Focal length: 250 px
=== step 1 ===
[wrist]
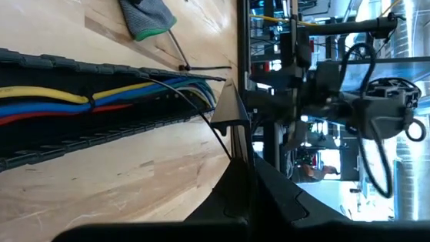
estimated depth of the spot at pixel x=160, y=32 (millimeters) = 268
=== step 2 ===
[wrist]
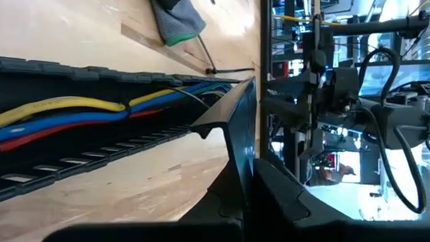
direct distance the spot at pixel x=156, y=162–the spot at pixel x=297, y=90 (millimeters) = 266
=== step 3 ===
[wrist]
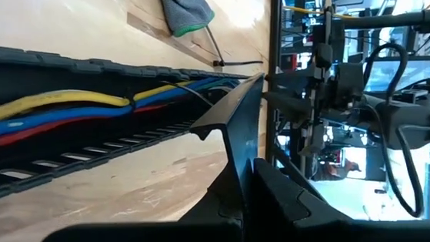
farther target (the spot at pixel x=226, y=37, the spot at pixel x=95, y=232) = spot at pixel x=226, y=37
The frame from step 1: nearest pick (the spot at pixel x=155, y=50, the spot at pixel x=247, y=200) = spot at pixel x=247, y=200
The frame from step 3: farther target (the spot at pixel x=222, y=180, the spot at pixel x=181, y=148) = spot at pixel x=181, y=148
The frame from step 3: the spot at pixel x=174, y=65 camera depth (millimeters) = 261
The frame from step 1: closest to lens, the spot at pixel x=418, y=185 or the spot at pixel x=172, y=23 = spot at pixel x=172, y=23
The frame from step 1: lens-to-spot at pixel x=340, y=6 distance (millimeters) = 4138
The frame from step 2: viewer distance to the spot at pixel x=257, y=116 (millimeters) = 667
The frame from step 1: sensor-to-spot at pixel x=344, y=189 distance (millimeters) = 3885
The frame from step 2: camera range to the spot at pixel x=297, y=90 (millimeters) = 408
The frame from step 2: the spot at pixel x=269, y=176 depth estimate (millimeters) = 82
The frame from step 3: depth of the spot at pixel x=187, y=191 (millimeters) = 298
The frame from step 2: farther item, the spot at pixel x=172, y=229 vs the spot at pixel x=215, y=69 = spot at pixel x=215, y=69
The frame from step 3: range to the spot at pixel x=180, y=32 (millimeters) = 249
